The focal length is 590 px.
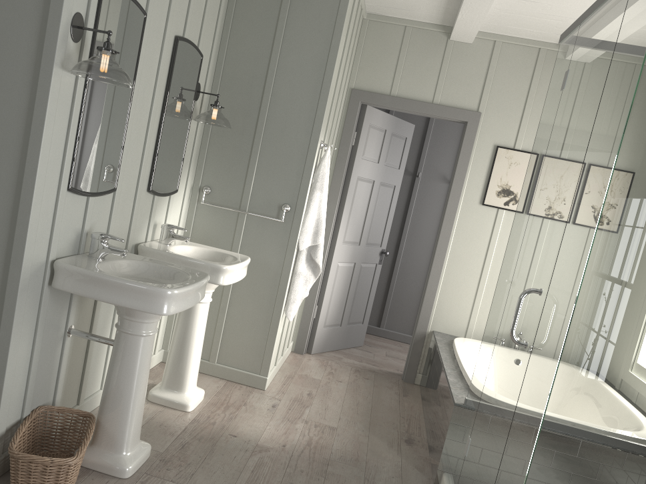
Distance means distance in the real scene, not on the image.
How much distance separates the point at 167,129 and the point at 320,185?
111cm

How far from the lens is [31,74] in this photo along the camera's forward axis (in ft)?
6.86

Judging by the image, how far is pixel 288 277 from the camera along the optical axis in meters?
3.83

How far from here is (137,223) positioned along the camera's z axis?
10.2 feet

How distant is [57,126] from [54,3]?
434 millimetres

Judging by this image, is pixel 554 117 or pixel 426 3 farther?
pixel 426 3

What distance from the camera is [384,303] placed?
6124mm

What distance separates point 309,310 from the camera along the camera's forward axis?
15.9 feet

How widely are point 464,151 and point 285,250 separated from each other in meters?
1.72

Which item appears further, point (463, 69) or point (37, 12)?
point (463, 69)

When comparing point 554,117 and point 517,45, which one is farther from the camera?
point 517,45

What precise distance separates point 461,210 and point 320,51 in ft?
5.71

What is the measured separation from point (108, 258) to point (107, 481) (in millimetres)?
969

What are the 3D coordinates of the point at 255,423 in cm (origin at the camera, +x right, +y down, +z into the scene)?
(-39, 105, 337)

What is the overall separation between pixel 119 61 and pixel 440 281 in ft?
10.1

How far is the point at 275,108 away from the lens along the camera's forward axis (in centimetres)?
377

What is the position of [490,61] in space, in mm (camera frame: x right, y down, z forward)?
(1261, -1365, 4570)

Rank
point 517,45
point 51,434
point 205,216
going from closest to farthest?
point 51,434, point 205,216, point 517,45

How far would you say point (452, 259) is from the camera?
4.72 metres

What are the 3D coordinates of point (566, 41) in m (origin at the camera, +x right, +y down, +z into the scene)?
(1.12, -0.92, 2.81)

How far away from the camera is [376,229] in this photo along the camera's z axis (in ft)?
17.4

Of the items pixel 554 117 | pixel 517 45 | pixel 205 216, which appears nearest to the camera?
pixel 554 117

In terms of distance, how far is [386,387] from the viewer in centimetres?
457
